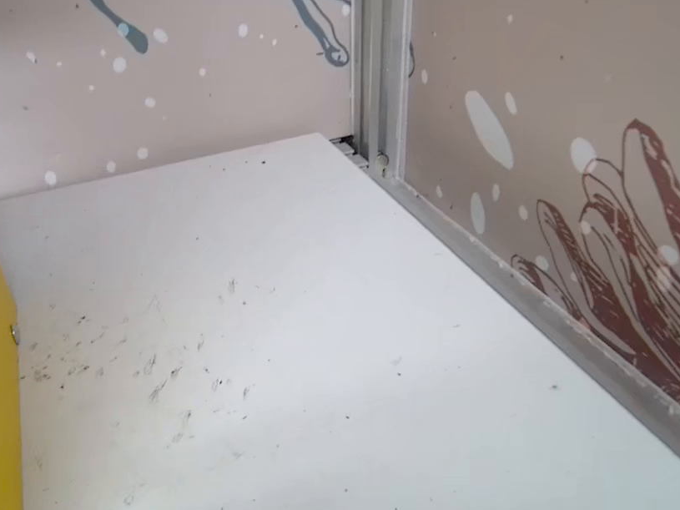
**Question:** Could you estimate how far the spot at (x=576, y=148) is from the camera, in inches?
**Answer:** 13.6

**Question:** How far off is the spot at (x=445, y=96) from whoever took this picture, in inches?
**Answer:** 18.0

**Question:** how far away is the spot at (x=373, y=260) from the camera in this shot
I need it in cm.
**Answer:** 35.9

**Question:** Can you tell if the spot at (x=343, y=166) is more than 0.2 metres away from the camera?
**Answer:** yes

